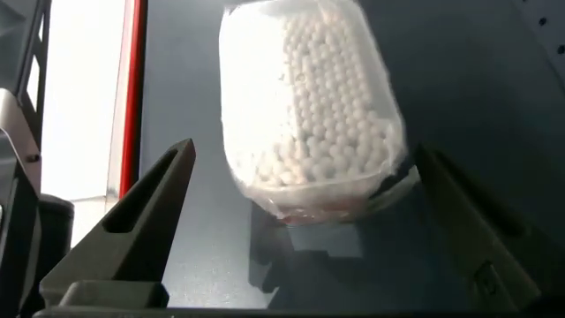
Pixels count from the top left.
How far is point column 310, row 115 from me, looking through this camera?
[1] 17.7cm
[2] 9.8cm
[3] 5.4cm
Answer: [2] 9.8cm
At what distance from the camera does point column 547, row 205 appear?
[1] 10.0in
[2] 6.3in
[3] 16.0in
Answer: [2] 6.3in
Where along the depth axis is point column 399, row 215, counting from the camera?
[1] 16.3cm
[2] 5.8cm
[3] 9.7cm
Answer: [1] 16.3cm
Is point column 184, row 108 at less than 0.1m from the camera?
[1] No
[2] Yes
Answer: [1] No
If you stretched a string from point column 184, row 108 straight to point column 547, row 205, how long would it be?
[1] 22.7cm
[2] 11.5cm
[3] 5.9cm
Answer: [1] 22.7cm
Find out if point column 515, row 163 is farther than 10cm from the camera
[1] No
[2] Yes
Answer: [2] Yes
